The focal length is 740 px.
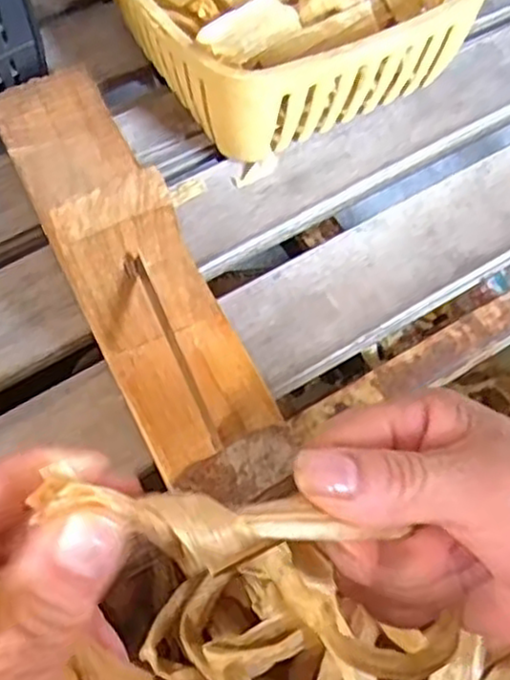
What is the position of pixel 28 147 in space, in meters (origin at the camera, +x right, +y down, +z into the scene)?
(-0.120, -0.102, 0.383)

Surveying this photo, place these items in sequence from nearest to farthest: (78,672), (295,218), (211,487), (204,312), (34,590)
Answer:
(34,590)
(78,672)
(211,487)
(204,312)
(295,218)

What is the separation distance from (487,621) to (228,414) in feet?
0.445

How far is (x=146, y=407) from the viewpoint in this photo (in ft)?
1.093

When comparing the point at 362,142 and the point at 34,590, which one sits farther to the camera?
the point at 362,142

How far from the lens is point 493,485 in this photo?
21.3 centimetres

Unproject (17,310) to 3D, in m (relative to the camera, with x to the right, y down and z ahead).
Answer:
(-0.121, -0.015, 0.374)

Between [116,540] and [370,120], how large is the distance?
0.326m

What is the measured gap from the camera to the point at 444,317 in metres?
0.756

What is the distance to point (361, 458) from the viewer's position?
0.706 feet

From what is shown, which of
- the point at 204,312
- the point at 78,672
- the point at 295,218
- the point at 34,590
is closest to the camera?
the point at 34,590

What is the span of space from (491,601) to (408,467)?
65 mm

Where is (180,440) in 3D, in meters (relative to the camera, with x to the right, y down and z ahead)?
(-0.033, 0.044, 0.330)

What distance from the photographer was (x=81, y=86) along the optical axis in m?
0.402

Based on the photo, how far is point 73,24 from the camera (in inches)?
18.09

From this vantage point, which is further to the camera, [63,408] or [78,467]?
[63,408]

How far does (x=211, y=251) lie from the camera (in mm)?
391

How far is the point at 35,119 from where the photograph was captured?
0.393m

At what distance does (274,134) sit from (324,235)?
0.063 m

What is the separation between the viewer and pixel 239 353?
344 mm

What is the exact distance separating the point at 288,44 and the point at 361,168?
80mm

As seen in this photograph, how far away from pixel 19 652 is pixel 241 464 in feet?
0.514

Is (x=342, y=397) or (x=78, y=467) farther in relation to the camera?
(x=342, y=397)
